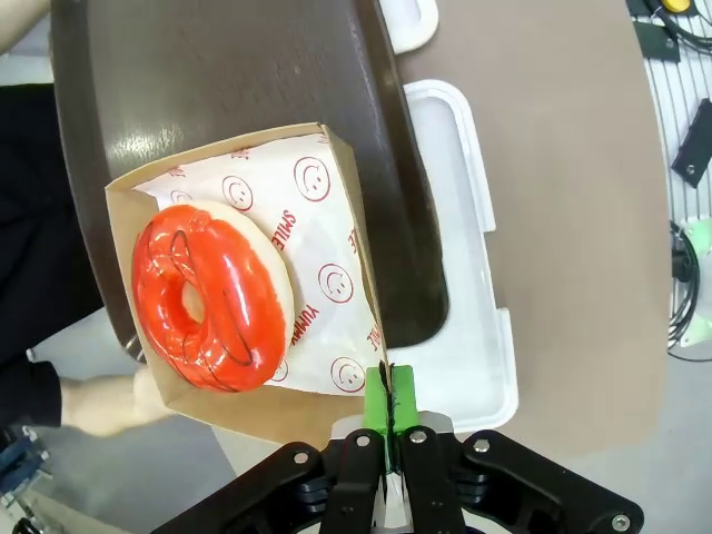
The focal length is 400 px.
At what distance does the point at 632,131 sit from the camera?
1.258 feet

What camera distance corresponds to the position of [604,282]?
44.9cm

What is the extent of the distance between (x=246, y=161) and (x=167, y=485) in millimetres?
2814

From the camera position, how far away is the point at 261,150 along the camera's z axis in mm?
152

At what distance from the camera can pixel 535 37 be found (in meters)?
0.377

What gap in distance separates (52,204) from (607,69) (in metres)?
0.731

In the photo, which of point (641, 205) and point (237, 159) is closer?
point (237, 159)

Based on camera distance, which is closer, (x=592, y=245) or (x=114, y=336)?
(x=592, y=245)

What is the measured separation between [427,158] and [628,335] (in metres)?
0.366

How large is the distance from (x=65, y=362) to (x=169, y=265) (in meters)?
2.680

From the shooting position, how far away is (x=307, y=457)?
0.097 m

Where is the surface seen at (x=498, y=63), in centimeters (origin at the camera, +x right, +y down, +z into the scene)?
(16.4, -23.7, 39.7)

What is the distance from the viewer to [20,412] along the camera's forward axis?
363 mm

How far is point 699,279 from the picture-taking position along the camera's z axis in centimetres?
50.0

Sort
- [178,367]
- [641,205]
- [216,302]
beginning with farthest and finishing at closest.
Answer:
[641,205] > [178,367] > [216,302]

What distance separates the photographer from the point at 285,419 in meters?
0.190

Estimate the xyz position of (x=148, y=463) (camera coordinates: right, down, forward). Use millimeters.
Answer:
(-1345, 1244, 2185)
